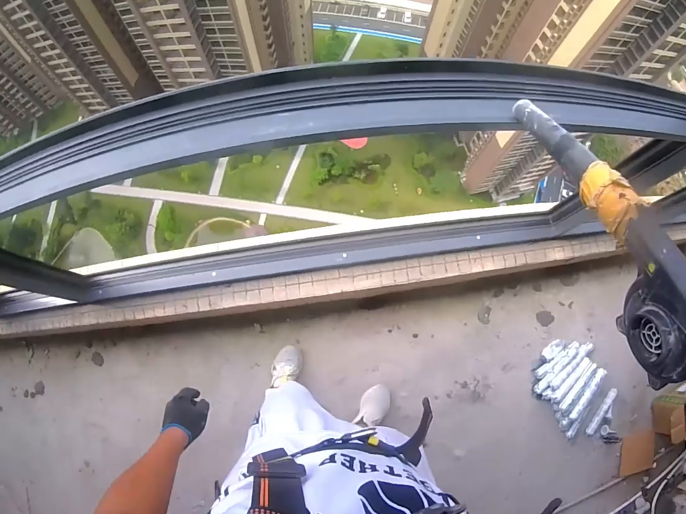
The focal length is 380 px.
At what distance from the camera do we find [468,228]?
128.7cm

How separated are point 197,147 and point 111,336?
138.6 centimetres

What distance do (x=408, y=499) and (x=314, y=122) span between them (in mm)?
447

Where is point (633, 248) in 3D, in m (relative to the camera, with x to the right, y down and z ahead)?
(0.292, -0.012, 0.302)

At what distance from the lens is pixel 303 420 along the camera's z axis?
2.111ft

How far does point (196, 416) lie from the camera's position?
605 millimetres

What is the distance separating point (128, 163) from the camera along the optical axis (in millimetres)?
507

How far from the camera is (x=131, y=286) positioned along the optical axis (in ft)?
4.138

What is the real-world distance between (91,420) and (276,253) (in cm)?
120.9

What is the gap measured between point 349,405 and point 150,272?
908 millimetres

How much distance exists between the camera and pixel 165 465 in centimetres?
46.7

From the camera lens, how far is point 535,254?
4.335 ft

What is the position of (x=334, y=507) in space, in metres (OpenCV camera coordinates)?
(-0.012, 0.205, 0.263)

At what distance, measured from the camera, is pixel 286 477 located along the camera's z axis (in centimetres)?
30.3

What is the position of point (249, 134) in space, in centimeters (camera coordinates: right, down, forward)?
(-12.5, -16.0, 47.2)

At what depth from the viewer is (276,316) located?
1469 mm

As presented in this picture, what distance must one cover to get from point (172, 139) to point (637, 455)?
2079 mm
